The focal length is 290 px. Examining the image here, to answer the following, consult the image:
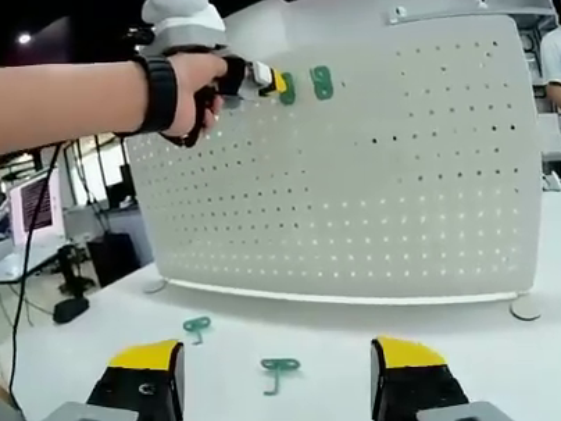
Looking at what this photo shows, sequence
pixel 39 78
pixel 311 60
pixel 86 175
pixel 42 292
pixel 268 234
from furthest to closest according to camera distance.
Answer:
1. pixel 86 175
2. pixel 42 292
3. pixel 268 234
4. pixel 311 60
5. pixel 39 78

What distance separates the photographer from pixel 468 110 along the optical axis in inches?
10.99

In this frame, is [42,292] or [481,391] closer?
[481,391]

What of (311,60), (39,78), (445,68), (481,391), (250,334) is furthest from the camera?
(250,334)

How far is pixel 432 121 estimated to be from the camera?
0.997ft

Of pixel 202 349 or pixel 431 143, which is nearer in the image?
pixel 431 143

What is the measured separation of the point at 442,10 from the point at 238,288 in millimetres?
2893

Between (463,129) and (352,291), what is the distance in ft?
0.893

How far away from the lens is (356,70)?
327 mm

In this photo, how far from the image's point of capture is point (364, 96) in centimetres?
33.3

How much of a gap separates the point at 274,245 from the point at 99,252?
2634mm

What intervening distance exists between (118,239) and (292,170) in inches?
99.50

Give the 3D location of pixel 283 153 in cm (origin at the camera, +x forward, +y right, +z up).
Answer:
(40.6, 0.5, 8.0)

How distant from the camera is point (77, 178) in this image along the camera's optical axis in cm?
536.0

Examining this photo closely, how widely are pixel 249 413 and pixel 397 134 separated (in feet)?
1.162

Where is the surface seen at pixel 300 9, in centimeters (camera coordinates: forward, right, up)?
(252.6, 21.6, 208.9)

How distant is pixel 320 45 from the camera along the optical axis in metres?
0.336

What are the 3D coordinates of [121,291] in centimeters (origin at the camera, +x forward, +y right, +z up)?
(60.9, -37.8, -19.4)

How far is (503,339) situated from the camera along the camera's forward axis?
0.792 feet

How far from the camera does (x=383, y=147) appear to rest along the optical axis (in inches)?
13.44

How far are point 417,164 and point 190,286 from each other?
0.486 m

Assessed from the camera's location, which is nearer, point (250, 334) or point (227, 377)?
point (227, 377)

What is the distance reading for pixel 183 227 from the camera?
543mm
